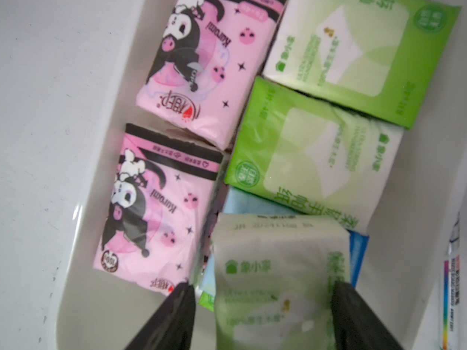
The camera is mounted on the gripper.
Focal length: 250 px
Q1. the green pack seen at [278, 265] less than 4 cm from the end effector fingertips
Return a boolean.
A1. True

